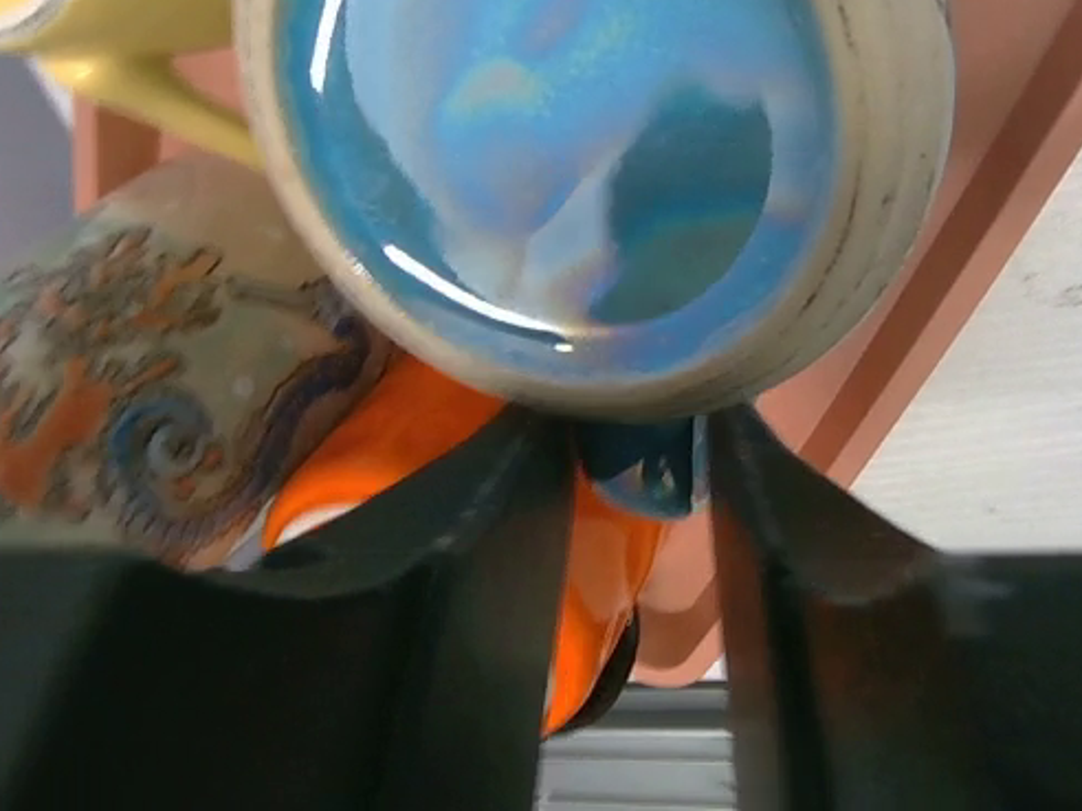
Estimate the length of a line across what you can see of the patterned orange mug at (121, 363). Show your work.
Actual span ≈ 7.2 cm
Opposite edges: (36, 254), (250, 528)
Span in pixels = √((250 - 36)² + (528 - 254)²) = 348 px
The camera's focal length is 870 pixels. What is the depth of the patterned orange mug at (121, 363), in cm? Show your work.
Distance from the camera = focal length × actual span / span in pixels = 870 × 7.2 / 348 = 18.0 cm
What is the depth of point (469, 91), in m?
0.098
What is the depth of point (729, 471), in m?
0.101
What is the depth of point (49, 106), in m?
0.281
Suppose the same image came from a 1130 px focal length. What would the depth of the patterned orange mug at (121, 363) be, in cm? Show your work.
Distance from the camera = focal length × actual span / span in pixels = 1130 × 7.2 / 348 = 23.4 cm
